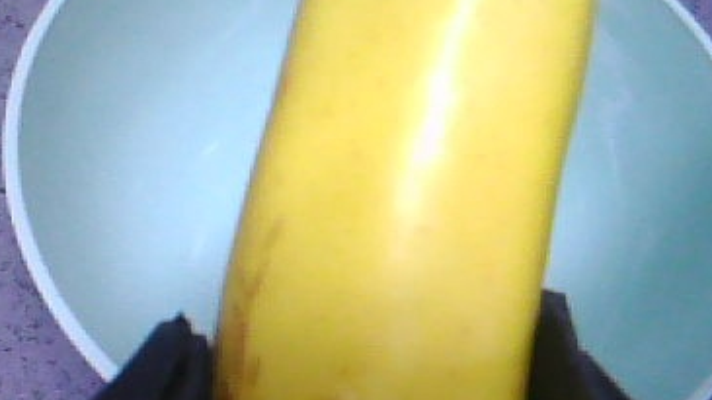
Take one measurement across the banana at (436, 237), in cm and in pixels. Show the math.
True span ~ 3.5 cm
Edges: (245, 209), (546, 254)
Apparent span = sqrt((546 - 245)**2 + (254 - 209)**2) = 304 px
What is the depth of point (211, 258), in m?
0.30
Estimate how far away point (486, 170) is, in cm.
10.3
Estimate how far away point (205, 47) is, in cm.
31.1
